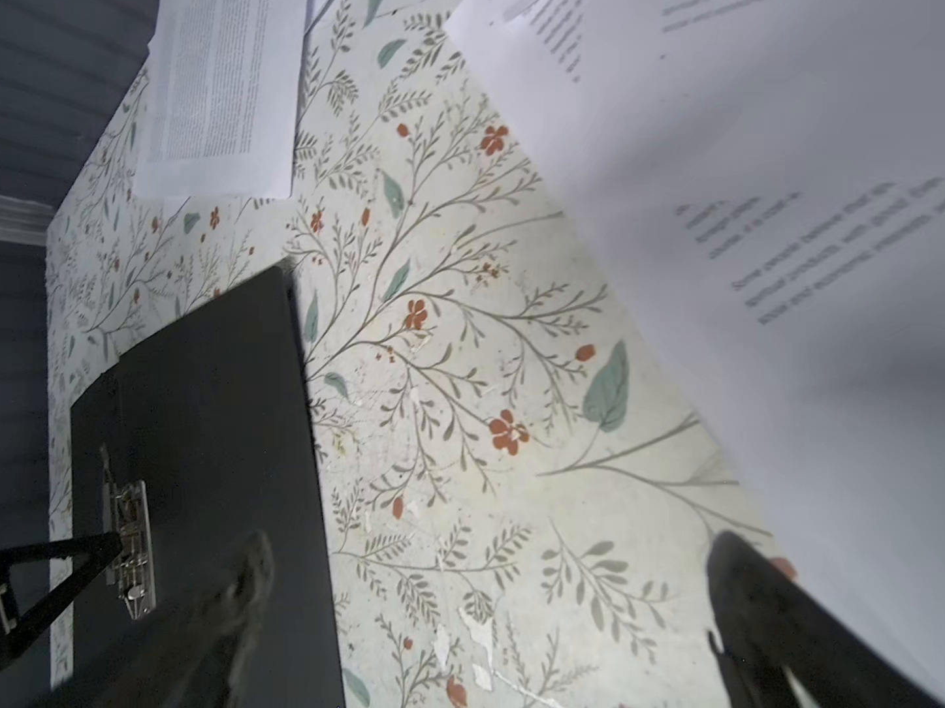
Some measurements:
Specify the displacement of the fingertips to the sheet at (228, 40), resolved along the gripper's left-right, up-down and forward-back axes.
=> Left 21.7cm, up 10.8cm and forward 36.4cm.
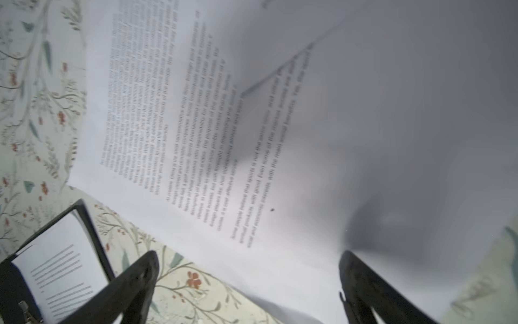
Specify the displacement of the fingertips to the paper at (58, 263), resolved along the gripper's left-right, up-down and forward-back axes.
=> Left 25.6cm, down 14.1cm and forward 9.8cm.
